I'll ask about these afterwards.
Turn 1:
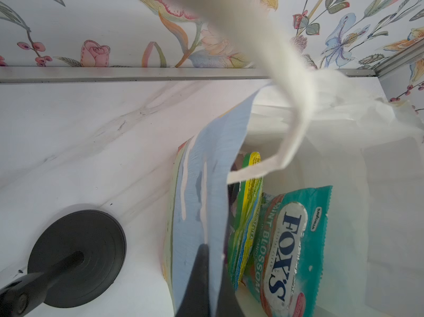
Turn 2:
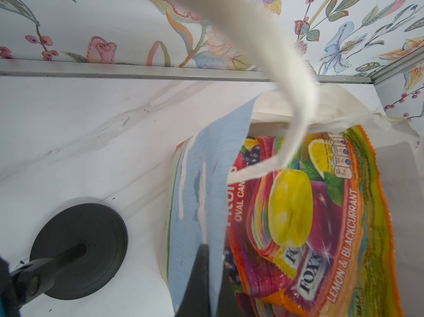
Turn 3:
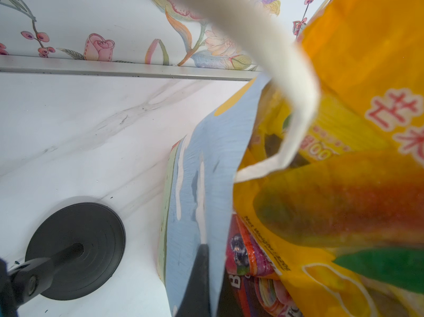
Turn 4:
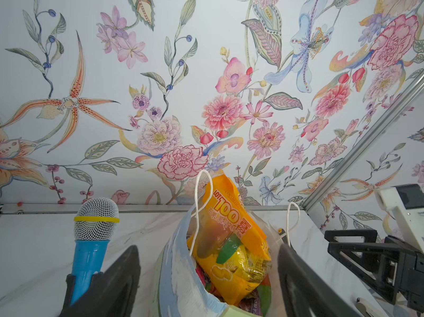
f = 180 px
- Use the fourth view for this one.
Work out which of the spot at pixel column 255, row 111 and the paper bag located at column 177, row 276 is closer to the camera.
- The paper bag located at column 177, row 276.
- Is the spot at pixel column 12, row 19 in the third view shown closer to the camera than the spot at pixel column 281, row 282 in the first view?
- No.
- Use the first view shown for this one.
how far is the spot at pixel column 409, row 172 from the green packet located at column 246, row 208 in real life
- ~13.5cm.
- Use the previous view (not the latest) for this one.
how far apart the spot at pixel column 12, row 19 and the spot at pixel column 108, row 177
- ~24.6cm.
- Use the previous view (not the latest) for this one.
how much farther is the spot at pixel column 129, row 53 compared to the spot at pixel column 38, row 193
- ~9.7cm.
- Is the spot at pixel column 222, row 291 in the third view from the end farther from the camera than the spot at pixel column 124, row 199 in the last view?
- No.
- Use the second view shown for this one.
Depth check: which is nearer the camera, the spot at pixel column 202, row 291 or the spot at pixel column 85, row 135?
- The spot at pixel column 202, row 291.
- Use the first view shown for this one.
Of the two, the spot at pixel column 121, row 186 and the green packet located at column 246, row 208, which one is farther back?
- The spot at pixel column 121, row 186.
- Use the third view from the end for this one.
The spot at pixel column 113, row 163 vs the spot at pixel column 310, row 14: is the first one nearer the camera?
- Yes.
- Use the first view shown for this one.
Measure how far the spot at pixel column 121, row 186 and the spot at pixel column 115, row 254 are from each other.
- ~9.5cm.
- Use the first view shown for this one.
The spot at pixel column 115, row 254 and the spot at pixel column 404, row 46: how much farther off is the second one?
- ~32.7cm.
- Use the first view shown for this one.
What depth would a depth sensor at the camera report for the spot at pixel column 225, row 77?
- ~42.3cm.
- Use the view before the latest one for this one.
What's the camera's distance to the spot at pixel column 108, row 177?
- ~28.4cm.
